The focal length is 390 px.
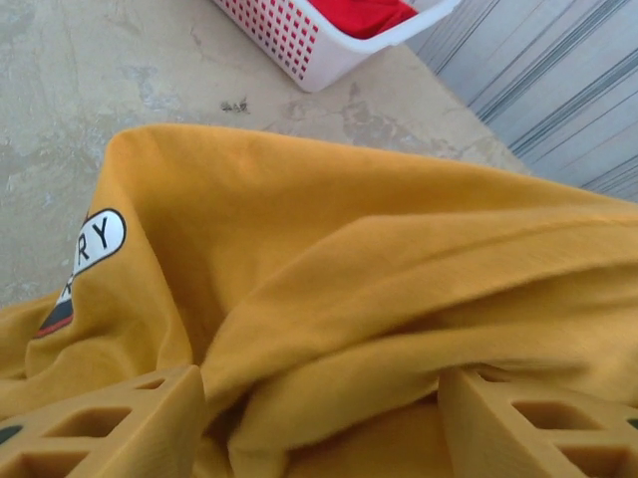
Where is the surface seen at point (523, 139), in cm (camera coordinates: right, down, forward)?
(32.7, -15.1, 60.4)

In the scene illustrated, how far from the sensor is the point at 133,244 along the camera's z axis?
15.4cm

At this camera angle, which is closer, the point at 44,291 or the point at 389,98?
the point at 44,291

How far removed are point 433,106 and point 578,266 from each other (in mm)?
507

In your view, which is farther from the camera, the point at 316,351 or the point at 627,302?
the point at 316,351

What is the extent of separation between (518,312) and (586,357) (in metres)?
0.014

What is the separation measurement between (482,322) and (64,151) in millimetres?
333

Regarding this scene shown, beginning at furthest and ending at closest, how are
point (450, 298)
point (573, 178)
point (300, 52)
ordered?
point (573, 178) → point (300, 52) → point (450, 298)

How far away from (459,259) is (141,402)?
71 mm

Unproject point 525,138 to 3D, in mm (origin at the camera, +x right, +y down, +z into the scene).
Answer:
(329, -152, 601)

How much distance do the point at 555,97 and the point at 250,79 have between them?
17.03 inches

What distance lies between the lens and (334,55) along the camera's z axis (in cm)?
36.6

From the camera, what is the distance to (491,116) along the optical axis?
61.5 cm

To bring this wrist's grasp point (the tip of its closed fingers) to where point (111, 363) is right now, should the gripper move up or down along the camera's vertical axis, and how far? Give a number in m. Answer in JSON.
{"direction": "down", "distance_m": 0.020}

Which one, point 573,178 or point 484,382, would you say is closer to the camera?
point 484,382

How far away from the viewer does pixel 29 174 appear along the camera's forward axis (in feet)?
0.941

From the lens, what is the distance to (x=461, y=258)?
86mm

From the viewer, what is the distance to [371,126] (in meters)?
0.463

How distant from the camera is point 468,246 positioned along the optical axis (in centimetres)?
8.7

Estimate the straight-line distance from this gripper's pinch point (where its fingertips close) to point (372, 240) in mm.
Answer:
37

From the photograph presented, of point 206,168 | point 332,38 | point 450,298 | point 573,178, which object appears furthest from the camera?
point 573,178

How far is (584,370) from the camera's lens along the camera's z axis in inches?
2.88

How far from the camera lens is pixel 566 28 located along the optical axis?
49.9cm

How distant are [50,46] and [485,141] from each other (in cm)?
51.9

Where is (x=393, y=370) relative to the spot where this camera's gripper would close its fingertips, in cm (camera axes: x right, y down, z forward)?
(1.7, -0.4, -0.6)

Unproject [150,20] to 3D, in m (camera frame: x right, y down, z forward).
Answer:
(-0.170, -0.223, 0.397)

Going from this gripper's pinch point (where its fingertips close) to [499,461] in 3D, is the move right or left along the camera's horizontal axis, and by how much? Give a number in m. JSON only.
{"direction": "right", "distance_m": 0.031}
